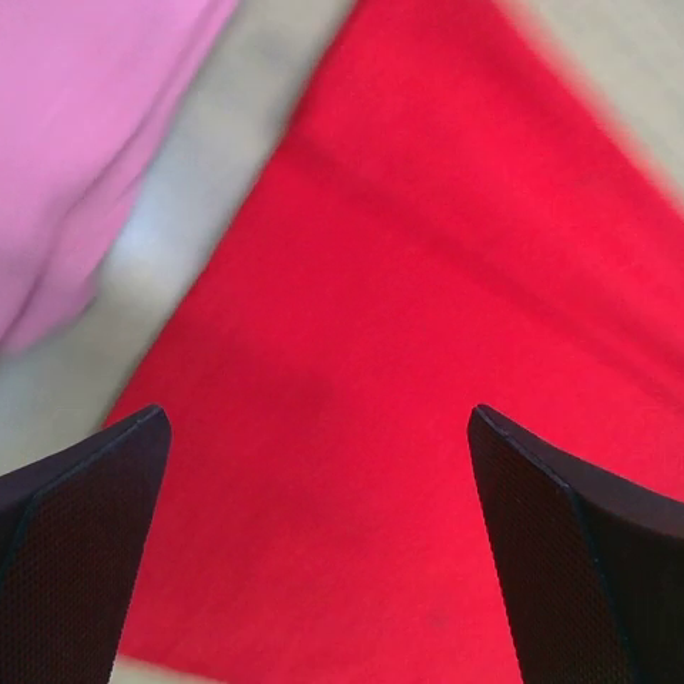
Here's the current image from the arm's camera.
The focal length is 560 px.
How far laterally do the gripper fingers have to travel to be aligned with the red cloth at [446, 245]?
Right 58 millimetres

